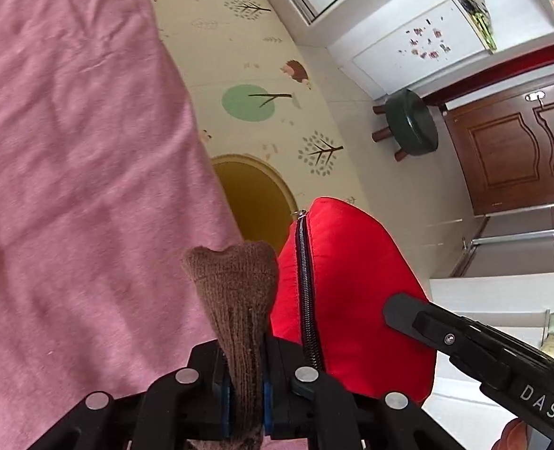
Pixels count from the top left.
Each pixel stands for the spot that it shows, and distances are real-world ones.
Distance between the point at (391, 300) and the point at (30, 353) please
roughly 25.5 centimeters
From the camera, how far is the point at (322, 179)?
roughly 108.4 centimeters
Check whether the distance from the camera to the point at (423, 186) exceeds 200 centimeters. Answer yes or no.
no
